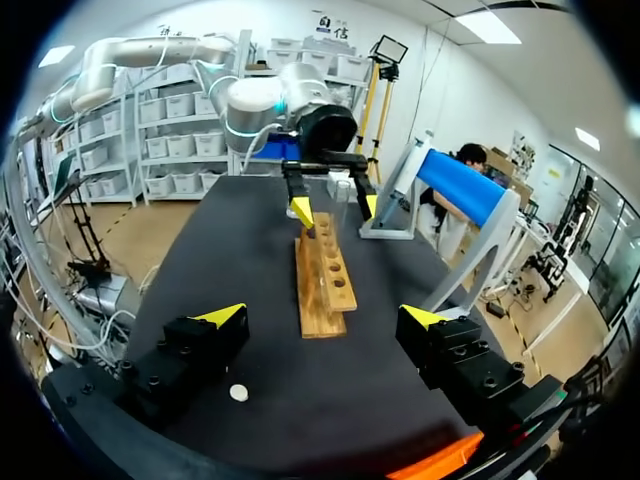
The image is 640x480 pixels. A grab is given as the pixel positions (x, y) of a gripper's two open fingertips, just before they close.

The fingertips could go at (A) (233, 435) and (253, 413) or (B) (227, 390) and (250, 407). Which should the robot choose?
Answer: B

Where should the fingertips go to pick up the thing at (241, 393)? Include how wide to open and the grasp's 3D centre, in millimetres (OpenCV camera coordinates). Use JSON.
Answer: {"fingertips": [[230, 405], [252, 385]], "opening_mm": 44, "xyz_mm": [-105, 207, 196]}

